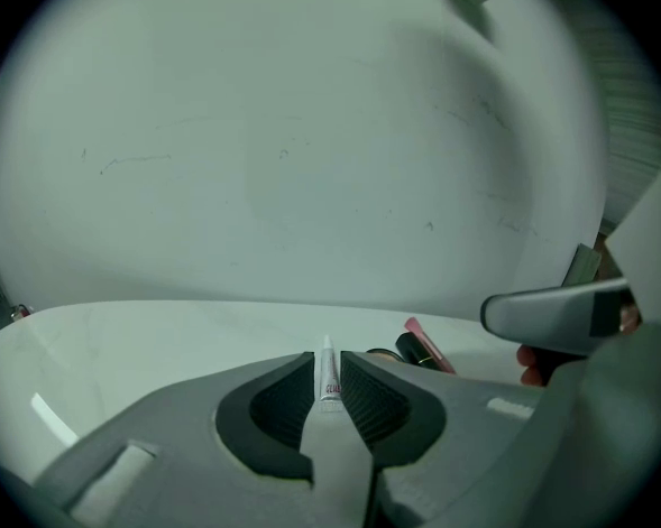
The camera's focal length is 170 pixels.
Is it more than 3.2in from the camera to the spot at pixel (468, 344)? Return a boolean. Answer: true
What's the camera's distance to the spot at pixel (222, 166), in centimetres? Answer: ~14.2cm
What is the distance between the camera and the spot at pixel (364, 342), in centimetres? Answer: ~17.4cm
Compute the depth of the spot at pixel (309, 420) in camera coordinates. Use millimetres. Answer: ~98mm
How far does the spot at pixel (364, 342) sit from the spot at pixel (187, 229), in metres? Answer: ~0.238m
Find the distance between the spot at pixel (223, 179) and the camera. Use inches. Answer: ~5.8in
